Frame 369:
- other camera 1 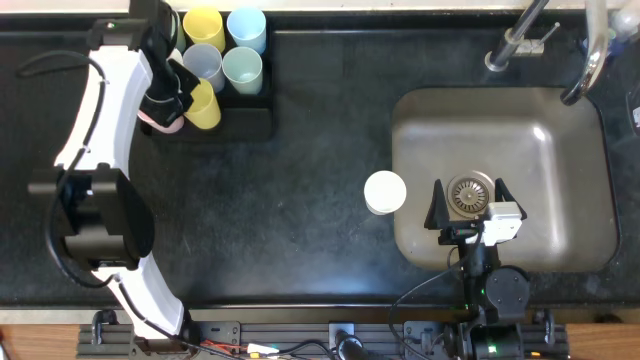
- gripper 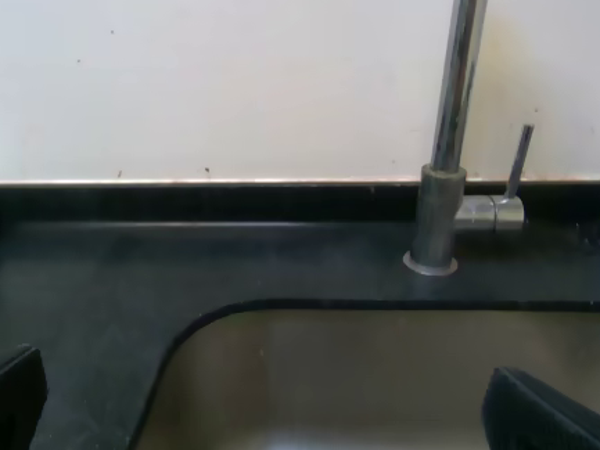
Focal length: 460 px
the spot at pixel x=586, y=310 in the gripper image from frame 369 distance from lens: 0.39m
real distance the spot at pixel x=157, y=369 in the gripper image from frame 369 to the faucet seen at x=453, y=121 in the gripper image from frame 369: 0.31m
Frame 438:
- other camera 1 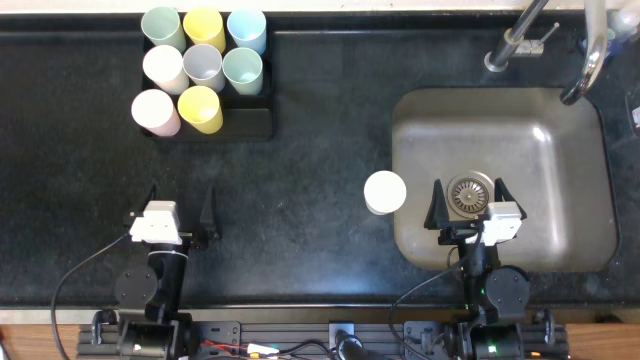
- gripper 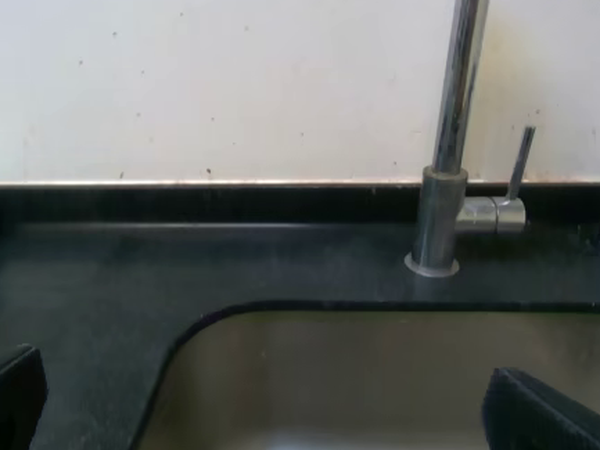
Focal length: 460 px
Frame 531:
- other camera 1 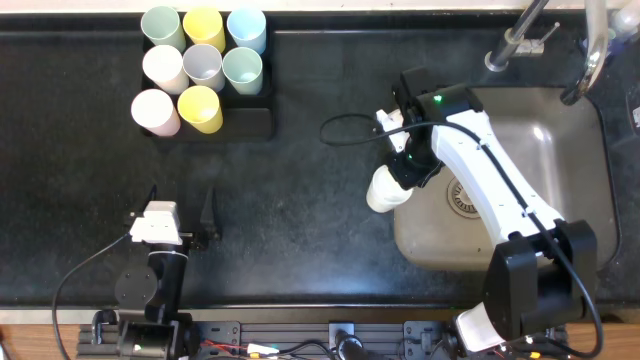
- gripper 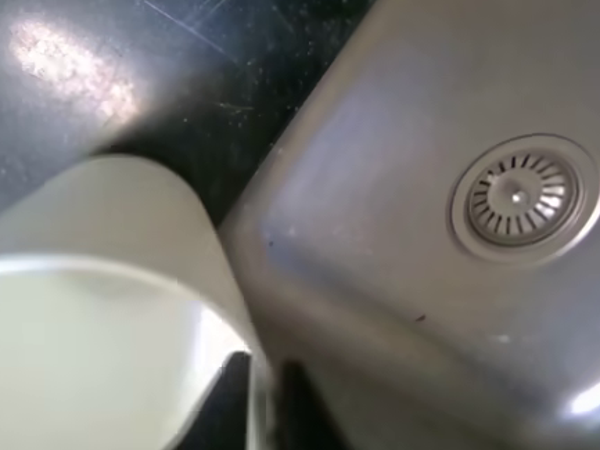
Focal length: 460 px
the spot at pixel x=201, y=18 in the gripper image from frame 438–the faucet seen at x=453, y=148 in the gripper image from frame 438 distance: 0.28m
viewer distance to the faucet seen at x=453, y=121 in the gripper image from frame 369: 0.39m
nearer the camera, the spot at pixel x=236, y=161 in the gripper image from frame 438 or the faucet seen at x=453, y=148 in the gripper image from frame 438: the faucet seen at x=453, y=148 in the gripper image from frame 438
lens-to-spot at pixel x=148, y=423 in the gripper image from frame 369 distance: 0.28m
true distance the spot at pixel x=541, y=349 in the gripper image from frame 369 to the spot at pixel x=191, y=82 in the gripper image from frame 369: 0.41m
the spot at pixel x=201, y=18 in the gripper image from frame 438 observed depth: 0.45m
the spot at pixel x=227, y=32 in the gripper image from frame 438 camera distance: 0.46m
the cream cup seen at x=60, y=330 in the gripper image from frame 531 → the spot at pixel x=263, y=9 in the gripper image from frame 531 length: 0.11m
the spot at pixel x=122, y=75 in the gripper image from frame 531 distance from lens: 0.14m
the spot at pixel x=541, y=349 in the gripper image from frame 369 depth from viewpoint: 0.39m
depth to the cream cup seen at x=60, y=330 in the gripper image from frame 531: 0.12m
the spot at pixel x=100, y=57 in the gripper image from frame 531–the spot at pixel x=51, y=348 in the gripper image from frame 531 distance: 0.09m
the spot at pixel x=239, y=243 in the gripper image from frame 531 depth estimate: 0.17m
